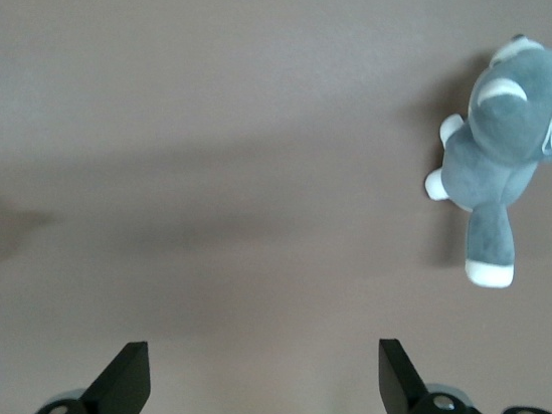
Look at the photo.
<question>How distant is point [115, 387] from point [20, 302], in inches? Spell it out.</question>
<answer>twenty-three inches</answer>
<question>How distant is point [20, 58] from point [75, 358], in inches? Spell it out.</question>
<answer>seventeen inches</answer>
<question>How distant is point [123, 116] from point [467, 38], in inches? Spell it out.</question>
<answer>eighteen inches</answer>
